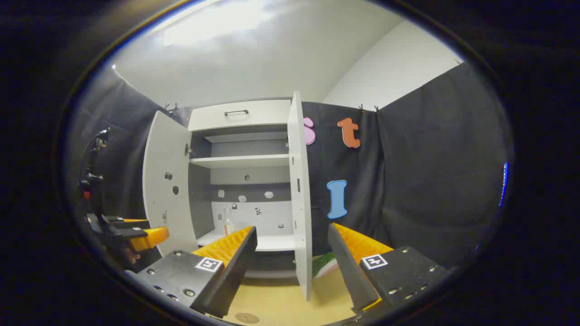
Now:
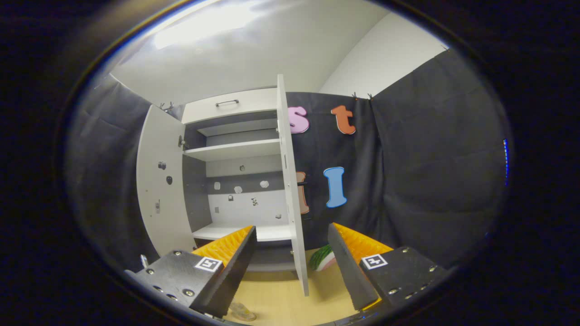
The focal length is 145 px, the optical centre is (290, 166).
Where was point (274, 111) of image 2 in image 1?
[284, 125]
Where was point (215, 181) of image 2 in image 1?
[219, 189]
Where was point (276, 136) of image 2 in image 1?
[285, 150]
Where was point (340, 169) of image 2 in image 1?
[343, 182]
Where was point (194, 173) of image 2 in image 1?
[198, 181]
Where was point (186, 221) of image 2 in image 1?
[191, 229]
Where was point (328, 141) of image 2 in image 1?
[333, 153]
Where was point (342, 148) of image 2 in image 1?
[346, 161]
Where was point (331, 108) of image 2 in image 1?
[338, 121]
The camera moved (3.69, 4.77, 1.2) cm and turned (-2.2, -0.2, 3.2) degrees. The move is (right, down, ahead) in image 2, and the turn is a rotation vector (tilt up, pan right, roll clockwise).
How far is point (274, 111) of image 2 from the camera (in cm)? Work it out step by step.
Match in image 1: (284, 125)
Lens distortion: too large to triangulate
Depth by eye: about 62.8 cm
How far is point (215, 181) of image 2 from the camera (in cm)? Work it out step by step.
Match in image 1: (219, 189)
Lens distortion: too large to triangulate
Depth by eye: about 80.6 cm
